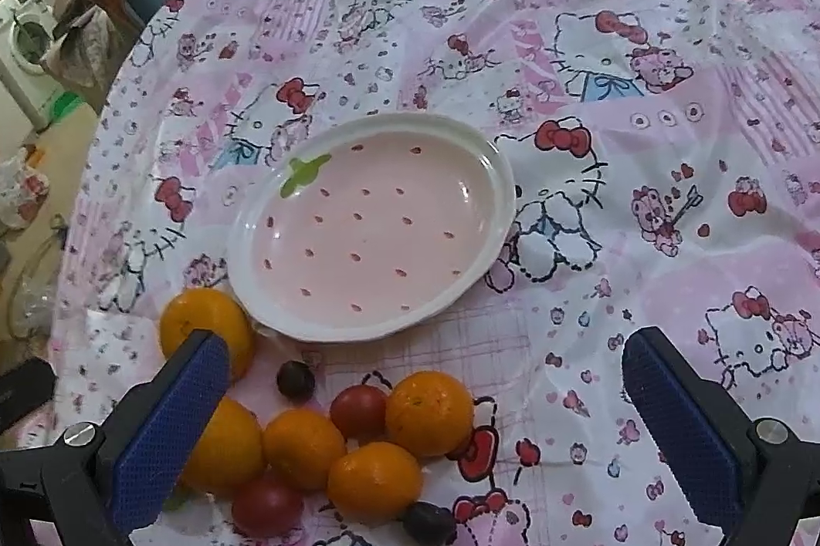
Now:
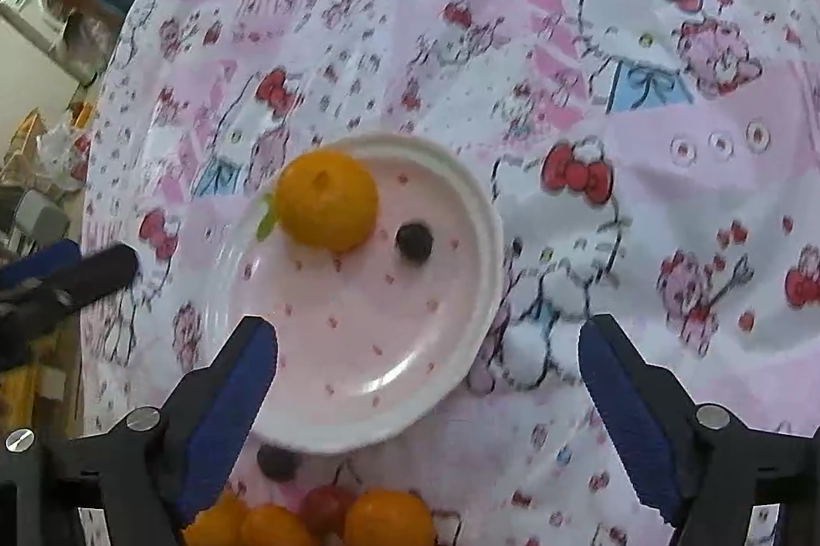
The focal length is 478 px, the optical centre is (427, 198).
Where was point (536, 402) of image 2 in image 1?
[551, 290]
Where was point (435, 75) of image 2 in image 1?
[440, 86]
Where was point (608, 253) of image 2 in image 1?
[591, 185]
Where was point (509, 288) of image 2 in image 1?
[517, 214]
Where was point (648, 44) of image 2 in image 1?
[608, 63]
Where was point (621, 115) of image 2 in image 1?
[591, 103]
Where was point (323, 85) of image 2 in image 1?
[343, 86]
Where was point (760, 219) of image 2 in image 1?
[702, 163]
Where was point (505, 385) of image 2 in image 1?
[523, 279]
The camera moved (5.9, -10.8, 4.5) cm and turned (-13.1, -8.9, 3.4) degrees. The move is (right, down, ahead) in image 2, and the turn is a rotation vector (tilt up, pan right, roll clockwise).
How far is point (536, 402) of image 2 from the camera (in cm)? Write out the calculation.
Same point in image 1: (551, 290)
Lens distortion: too large to triangulate
Estimated depth ≈ 20.2 cm
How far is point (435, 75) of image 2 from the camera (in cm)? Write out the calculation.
Same point in image 1: (440, 86)
Lens distortion: small
Without the rotation = (440, 86) rotated by (13.1, 8.9, -3.4) degrees = (509, -44)
Parallax in y = -44 - 75 = -119 px
Pixels from centre = -44 - 198 = -242 px
Depth = (focal length × move down - pixels from centre × move ahead) / parallax = (478 × (-10.8) - (-242) × 4.5) / (-119) = (-5162.4 - (-1089)) / (-119) = -4073.4 / (-119) = 34.2 cm
